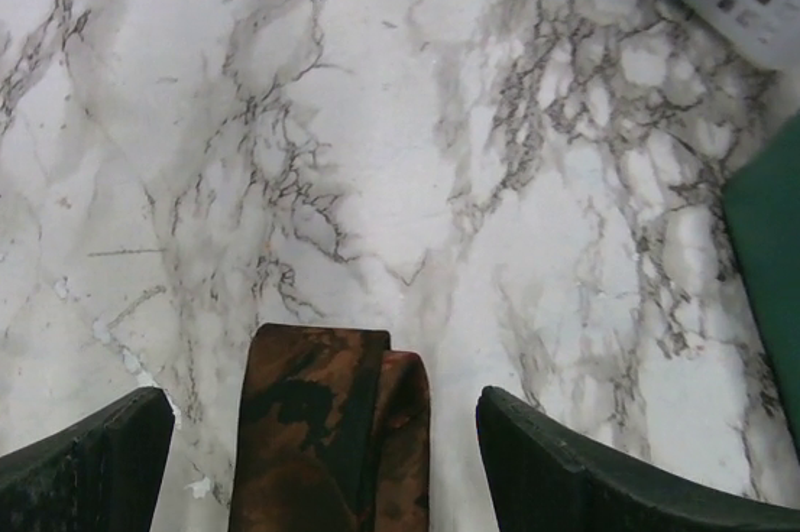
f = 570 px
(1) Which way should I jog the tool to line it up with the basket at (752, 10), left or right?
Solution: right
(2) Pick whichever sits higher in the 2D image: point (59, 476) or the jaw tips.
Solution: the jaw tips
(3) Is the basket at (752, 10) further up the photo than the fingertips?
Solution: yes
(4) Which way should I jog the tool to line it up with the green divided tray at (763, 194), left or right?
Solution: right
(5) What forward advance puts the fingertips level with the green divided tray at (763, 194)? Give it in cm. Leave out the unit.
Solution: 8.9
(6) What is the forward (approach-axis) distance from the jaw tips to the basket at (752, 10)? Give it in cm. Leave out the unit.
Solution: 16.8
